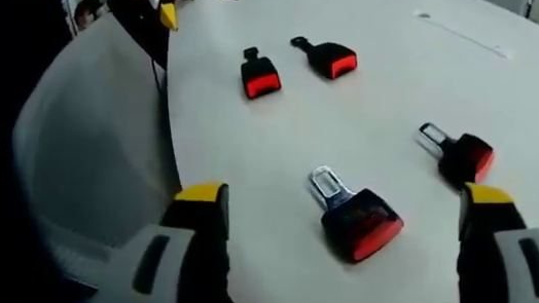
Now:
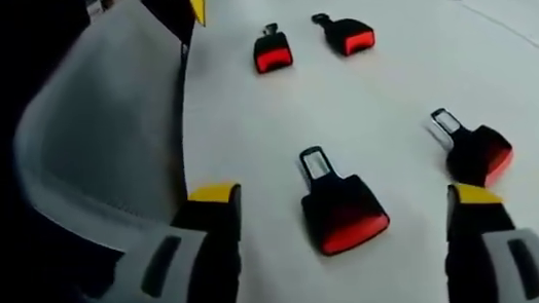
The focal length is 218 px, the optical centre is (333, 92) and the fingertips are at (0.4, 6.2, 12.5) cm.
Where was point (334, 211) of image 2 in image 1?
[355, 222]
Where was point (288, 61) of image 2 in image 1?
[277, 86]
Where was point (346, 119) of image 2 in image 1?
[342, 139]
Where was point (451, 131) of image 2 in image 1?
[439, 142]
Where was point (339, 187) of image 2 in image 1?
[354, 201]
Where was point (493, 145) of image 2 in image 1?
[476, 149]
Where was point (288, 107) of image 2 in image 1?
[284, 132]
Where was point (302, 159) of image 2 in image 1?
[312, 180]
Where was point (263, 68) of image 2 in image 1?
[253, 94]
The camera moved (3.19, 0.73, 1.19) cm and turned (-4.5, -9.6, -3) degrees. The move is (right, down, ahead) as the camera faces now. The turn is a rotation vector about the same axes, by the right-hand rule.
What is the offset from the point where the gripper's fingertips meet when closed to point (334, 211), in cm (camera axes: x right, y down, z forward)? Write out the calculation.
Same point in image 1: (355, 222)
Lens distortion: noticeable, but triangulation still works here
Without the rotation = (355, 222) rotated by (4.5, 9.6, 3) degrees = (385, 205)
Parallax in x = 385 - 334 = 51 px
Pixels from centre = 385 - 333 = 52 px
Depth = (focal length * move right - pixels from centre * move ahead) / parallax = (218 * 3.19 - 52 * 1.19) / 51 = (695.42 - 61.88) / 51 = 633.54 / 51 = 12.4 cm
Right of the camera: about 0.1 cm
Down from the camera: about 7.6 cm
From the fingertips = (right, down, depth) - fingertips = (0.1, 7.6, 12.4) - (0.4, 6.2, 12.5) = (-0.3, 1.4, -0.1) cm
Would closing now pinch that exact spot? maybe
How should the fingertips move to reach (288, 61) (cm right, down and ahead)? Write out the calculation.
Same point in image 1: (277, 86)
Lens distortion: small
Without the rotation = (277, 86) rotated by (4.5, 9.6, 3) degrees = (315, 67)
Parallax in x = 315 - 288 = 27 px
Pixels from centre = 315 - 333 = -18 px
Depth = (focal length * move right - pixels from centre * move ahead) / parallax = (218 * 3.19 - (-18) * 1.19) / 27 = (695.42 - (-21.42)) / 27 = 716.84 / 27 = 26.5 cm
Right of the camera: about -5.6 cm
Down from the camera: about -3.9 cm
From the fingertips = (right, down, depth) - fingertips = (-5.6, -3.9, 26.5) - (0.4, 6.2, 12.5) = (-6.0, -10.1, 14.0) cm
Would closing now pinch that exact spot? no
